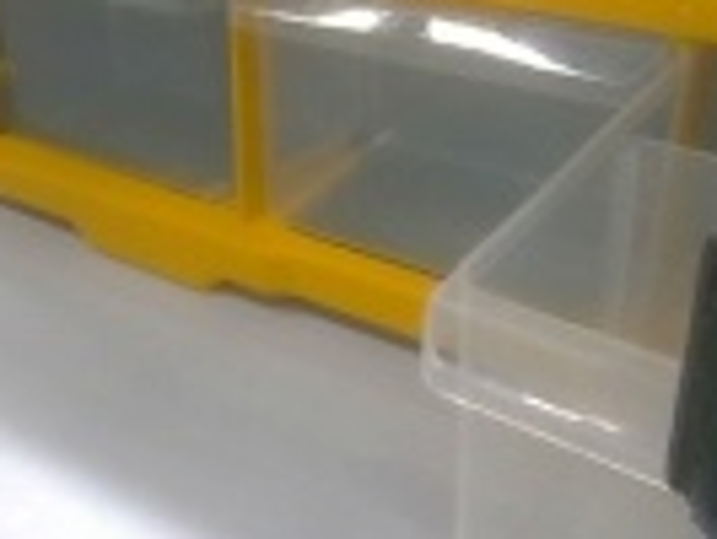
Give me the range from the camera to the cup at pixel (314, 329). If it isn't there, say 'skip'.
skip
